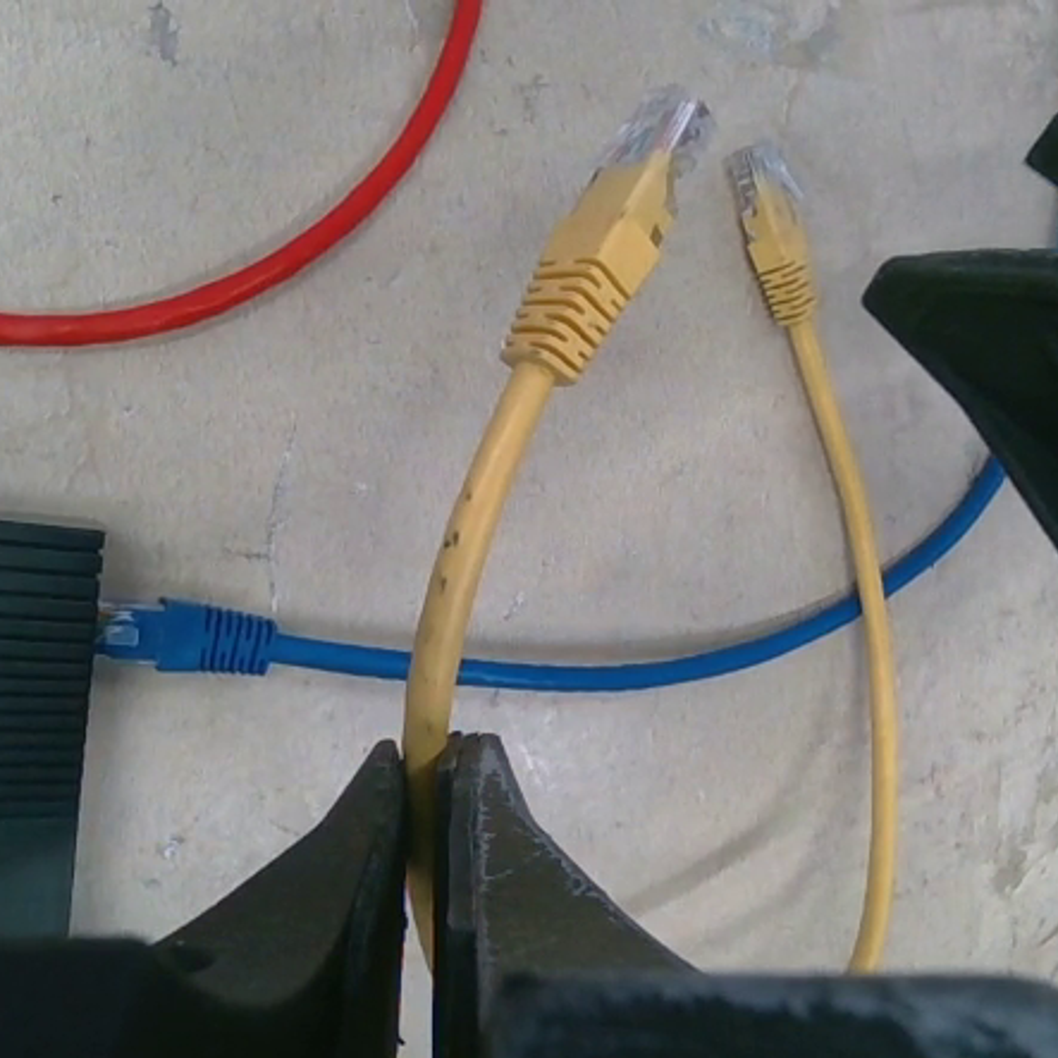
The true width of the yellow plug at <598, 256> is 1.3 cm.
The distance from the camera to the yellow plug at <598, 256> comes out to 12.8 cm.
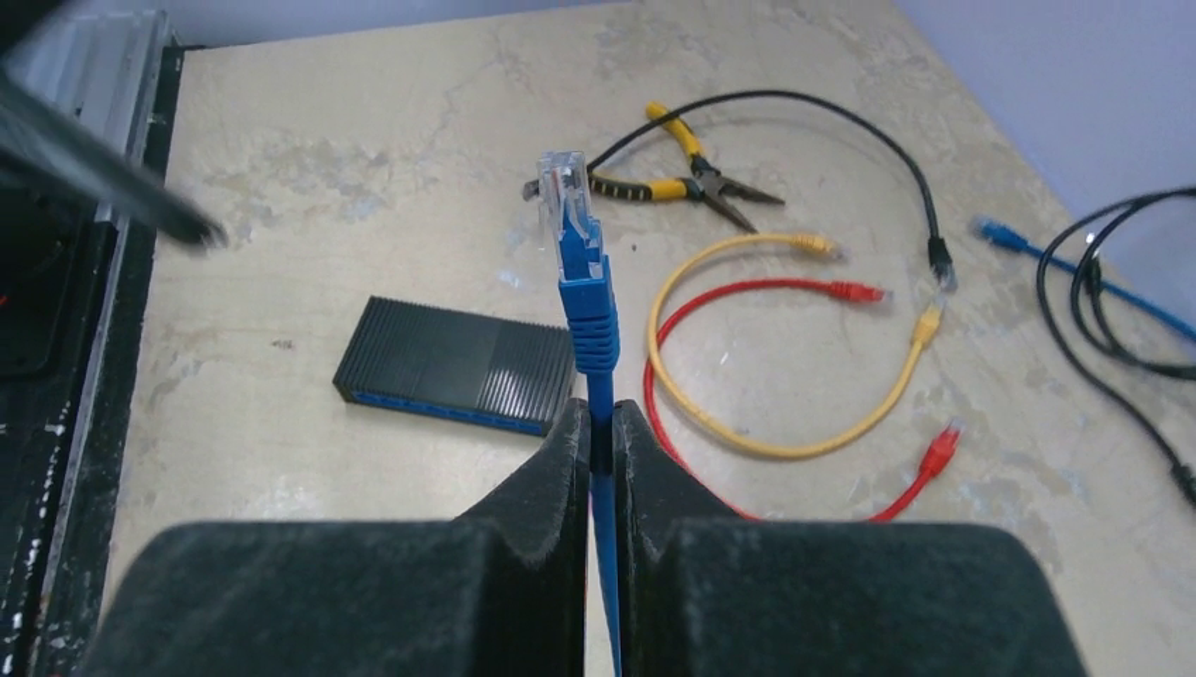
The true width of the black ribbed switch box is 6.8 cm.
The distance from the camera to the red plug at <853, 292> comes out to 43.0 cm.
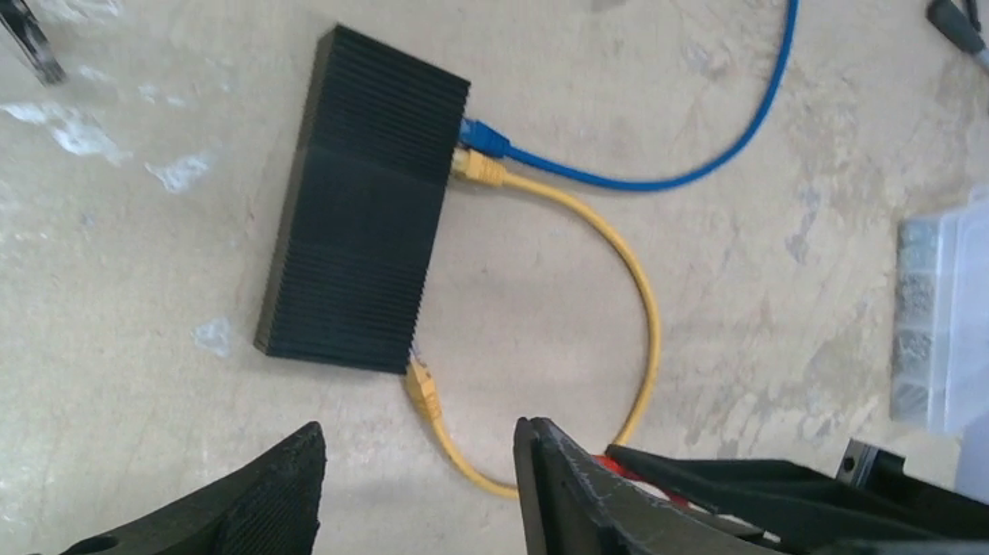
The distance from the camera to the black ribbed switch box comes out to 24.7 cm.
